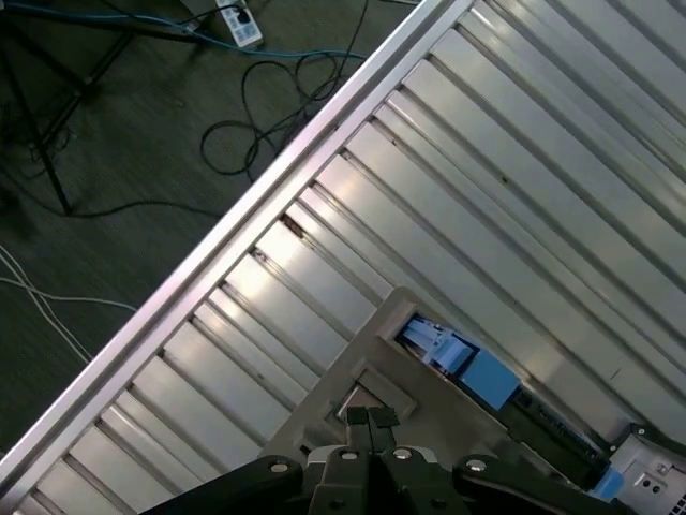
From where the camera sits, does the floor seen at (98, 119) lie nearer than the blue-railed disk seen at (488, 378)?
no

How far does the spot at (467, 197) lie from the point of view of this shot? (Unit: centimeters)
roughly 38.8 centimeters

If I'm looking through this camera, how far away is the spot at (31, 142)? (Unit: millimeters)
roughly 1192 millimeters

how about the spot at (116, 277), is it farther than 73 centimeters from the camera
yes

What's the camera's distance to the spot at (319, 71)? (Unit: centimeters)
roughly 124.0 centimeters

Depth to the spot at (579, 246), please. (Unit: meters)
roughly 0.390 meters

